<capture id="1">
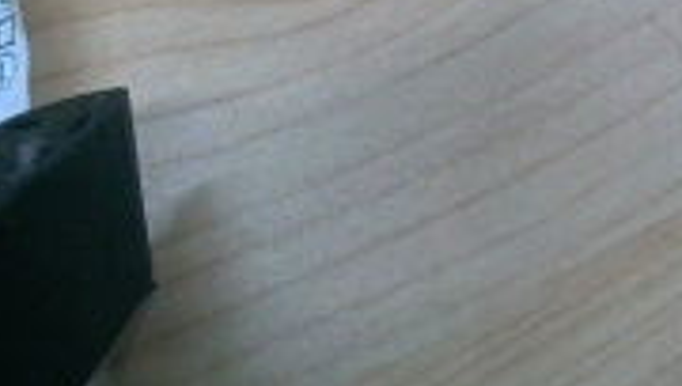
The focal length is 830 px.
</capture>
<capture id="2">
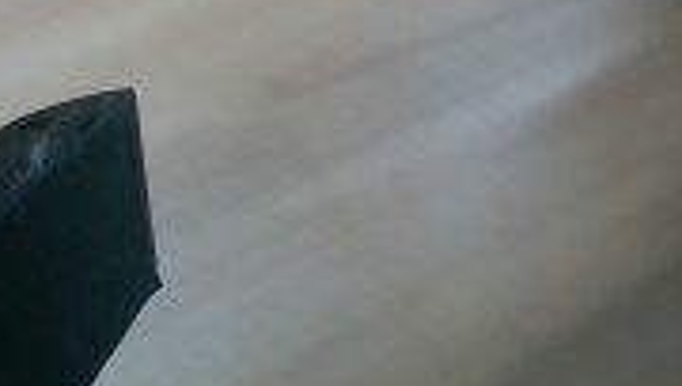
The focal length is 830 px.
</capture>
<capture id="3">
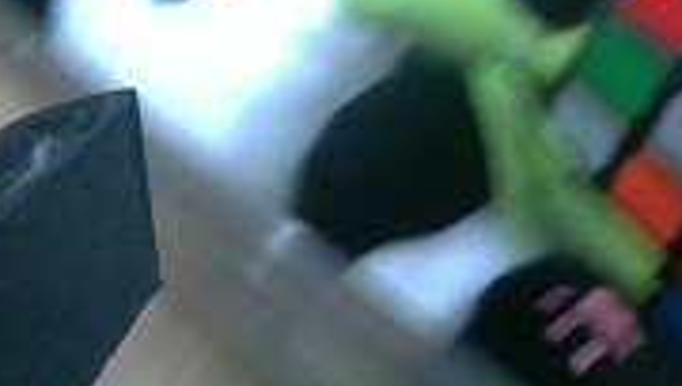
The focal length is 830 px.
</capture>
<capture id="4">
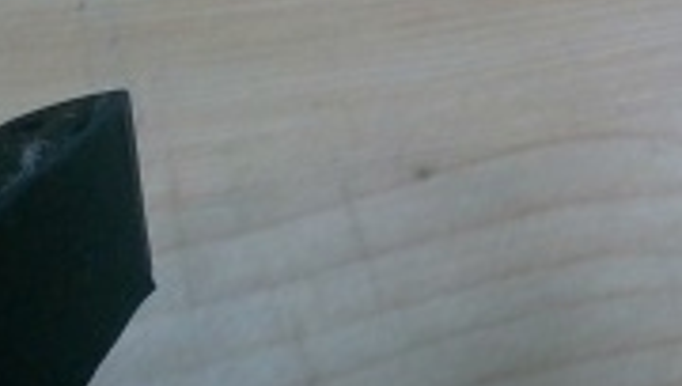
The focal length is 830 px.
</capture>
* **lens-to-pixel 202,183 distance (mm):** 162
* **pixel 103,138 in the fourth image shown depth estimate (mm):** 86
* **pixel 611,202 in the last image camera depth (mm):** 156
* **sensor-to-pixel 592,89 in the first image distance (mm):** 102
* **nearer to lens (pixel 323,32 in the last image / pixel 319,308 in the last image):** pixel 319,308 in the last image
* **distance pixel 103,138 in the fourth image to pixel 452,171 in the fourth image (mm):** 87
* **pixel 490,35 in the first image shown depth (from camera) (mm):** 106
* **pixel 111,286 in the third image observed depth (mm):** 91
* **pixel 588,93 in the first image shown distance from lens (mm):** 102
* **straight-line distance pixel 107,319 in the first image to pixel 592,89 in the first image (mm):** 62
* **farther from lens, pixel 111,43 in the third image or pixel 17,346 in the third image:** pixel 111,43 in the third image
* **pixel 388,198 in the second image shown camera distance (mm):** 152
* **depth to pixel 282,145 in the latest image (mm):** 165
